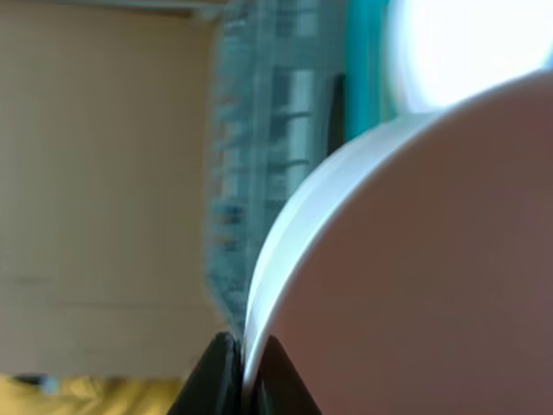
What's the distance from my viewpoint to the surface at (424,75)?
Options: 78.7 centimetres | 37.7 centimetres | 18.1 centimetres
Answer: 37.7 centimetres
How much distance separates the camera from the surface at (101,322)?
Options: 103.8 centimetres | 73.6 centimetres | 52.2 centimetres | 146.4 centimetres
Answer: 103.8 centimetres
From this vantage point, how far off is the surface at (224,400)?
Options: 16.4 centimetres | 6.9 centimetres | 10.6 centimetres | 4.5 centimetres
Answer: 6.9 centimetres
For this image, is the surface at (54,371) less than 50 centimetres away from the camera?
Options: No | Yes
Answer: No
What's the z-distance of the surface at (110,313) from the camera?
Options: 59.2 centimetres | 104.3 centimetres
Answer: 104.3 centimetres
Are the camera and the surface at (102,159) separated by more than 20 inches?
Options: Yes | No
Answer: Yes
